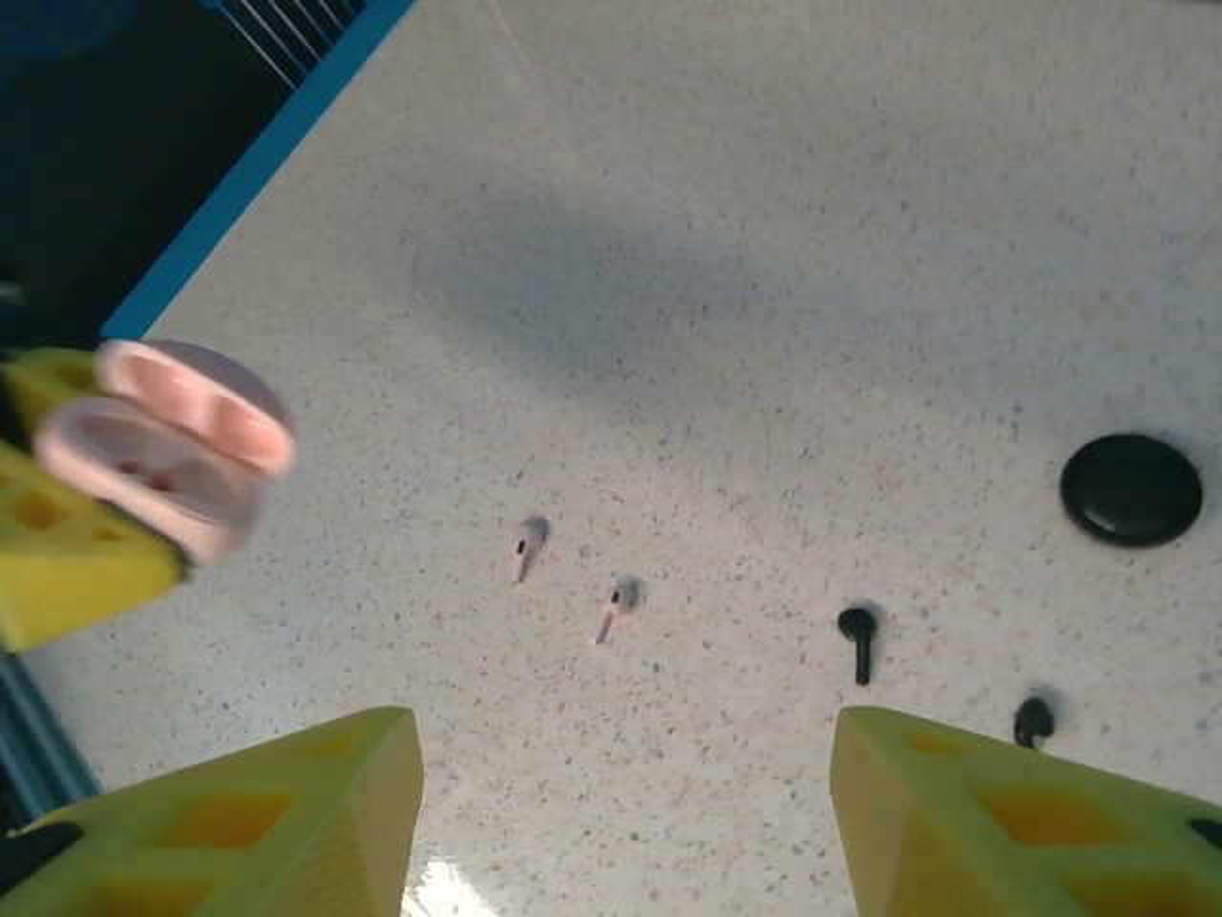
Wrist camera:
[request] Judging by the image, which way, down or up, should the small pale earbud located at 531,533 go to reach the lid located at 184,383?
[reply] Up
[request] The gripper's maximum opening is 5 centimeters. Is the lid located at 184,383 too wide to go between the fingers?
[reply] No
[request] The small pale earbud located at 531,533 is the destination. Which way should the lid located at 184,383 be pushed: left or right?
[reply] Right
